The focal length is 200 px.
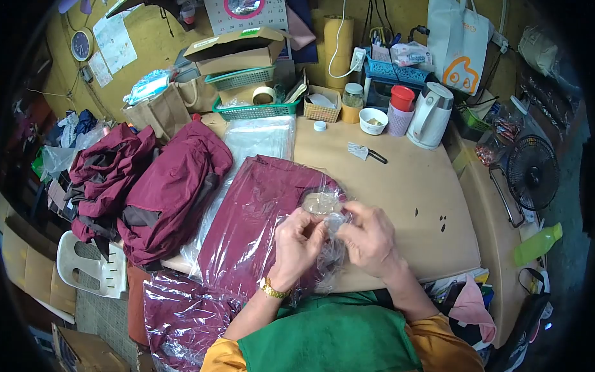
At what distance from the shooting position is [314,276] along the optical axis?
34.7cm

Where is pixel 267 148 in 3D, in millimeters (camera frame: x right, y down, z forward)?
(-94, -118, 604)

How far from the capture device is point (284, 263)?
28.5 centimetres

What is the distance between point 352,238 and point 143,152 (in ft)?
2.168

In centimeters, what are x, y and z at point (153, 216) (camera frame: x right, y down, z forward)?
(-39.3, 8.4, 42.9)

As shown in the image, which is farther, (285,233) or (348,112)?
(348,112)

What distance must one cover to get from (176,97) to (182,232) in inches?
20.93

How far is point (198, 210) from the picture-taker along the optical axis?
0.471 meters

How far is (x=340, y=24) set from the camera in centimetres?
45.1

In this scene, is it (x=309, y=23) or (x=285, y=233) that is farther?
(x=309, y=23)

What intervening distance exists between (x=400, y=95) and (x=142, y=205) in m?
0.841

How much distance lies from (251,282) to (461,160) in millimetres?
891

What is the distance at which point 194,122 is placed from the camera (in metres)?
0.636

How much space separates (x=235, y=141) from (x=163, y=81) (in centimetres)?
42.0

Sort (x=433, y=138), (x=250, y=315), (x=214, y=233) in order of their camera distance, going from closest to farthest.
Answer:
(x=250, y=315), (x=214, y=233), (x=433, y=138)

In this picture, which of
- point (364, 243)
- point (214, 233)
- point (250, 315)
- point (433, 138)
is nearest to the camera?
point (364, 243)

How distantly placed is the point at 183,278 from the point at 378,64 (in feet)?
3.273

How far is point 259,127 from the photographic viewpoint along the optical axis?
0.653 meters

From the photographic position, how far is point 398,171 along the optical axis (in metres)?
0.539

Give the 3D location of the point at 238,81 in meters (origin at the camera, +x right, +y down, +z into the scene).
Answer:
(-0.198, -0.353, 0.578)

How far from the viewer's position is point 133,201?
17.52 inches

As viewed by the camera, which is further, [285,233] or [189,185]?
[189,185]

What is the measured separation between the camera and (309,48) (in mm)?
641
